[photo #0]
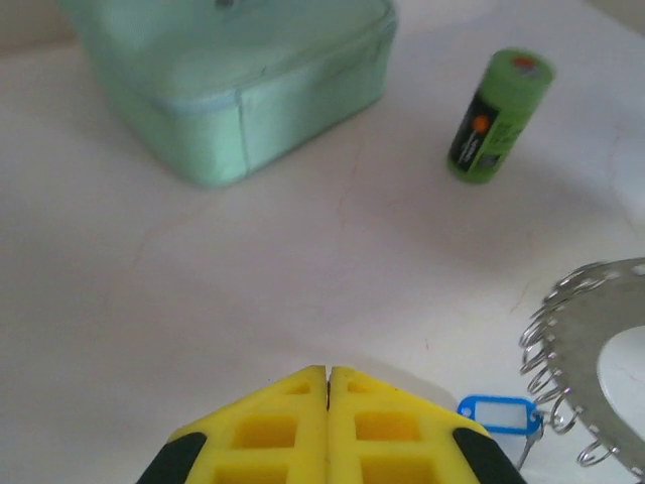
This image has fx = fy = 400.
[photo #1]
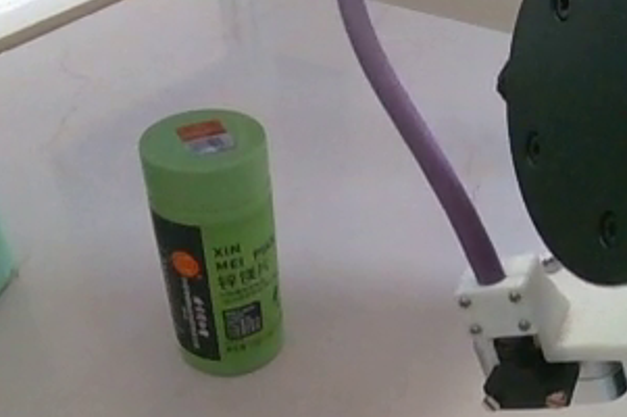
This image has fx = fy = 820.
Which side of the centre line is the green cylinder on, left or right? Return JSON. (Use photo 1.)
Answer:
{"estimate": "left"}
